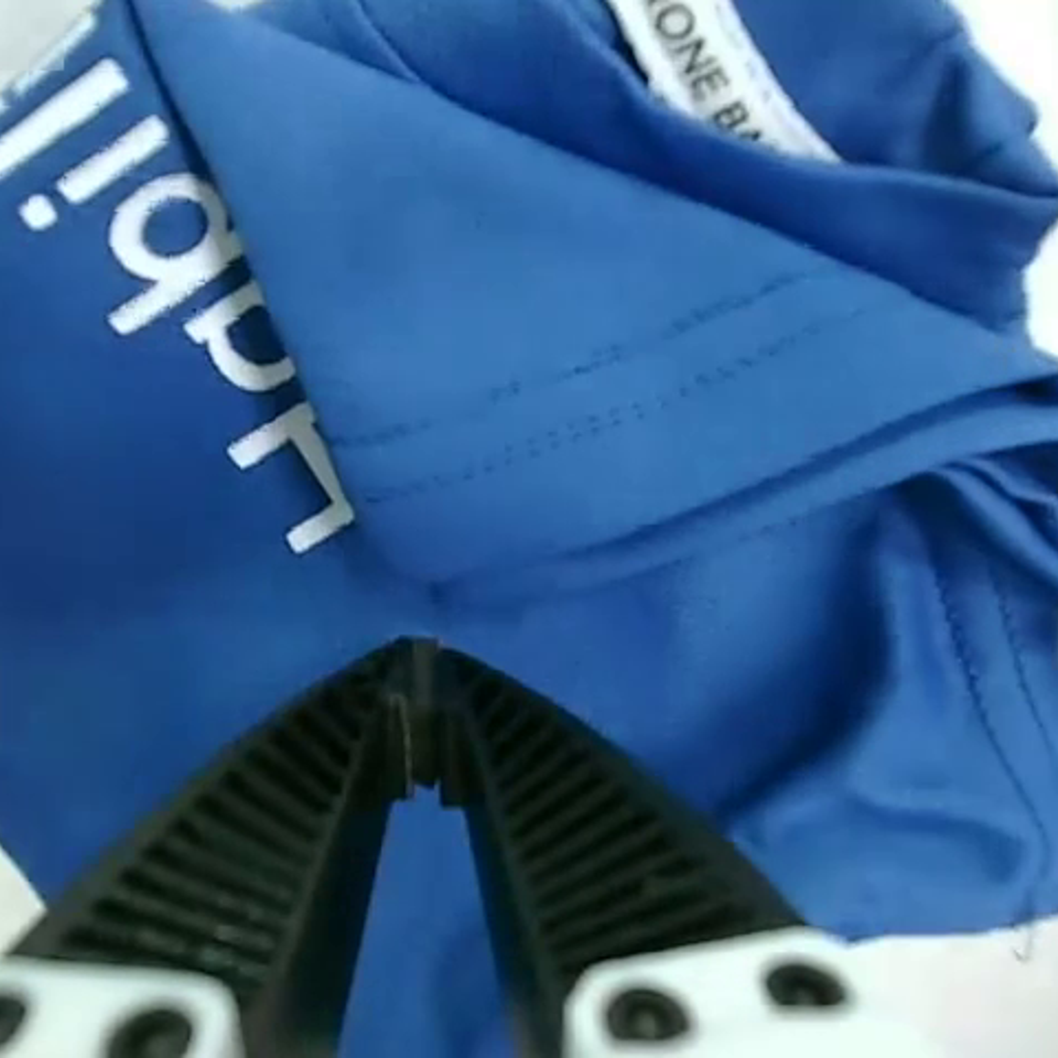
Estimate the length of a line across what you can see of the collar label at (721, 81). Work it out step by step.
Real size ≈ 1.0 cm
Edges: (680, 110), (760, 55)
Size in the image = sqrt((760 - 680)^2 + (110 - 55)^2) = 97 px
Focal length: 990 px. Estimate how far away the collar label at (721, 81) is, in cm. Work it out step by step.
Distance = focal length * real size / size in the image = 990 * 1.0 / 97 = 10.2 cm
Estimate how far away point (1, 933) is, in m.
0.18
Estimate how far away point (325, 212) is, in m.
0.11
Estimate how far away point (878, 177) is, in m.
0.11
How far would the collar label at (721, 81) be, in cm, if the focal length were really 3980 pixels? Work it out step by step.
Distance = focal length * real size / size in the image = 3980 * 1.0 / 97 = 41.0 cm
